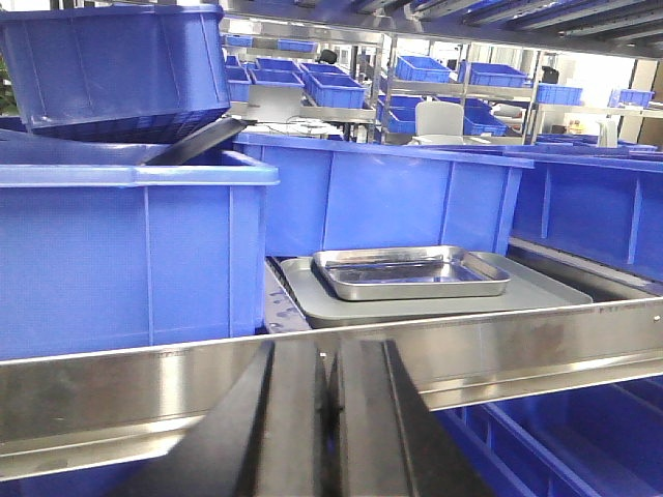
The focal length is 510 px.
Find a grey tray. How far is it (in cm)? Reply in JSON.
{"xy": [530, 290], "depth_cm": 68.5}
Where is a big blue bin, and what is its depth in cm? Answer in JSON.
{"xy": [111, 72], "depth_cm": 87.9}
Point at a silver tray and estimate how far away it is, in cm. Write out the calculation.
Pixel: (438, 271)
Edge pixels: (322, 276), (502, 269)
Size in the image = √((502 - 322)² + (276 - 269)²) = 180 px
Physical size ≈ 24.0 cm
Depth = focal length · physical size / size in the image = 510 · 24.0 / 180 = 68.0 cm
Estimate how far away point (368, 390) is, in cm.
9.3
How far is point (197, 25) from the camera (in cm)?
93.2
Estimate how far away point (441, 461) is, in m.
0.075
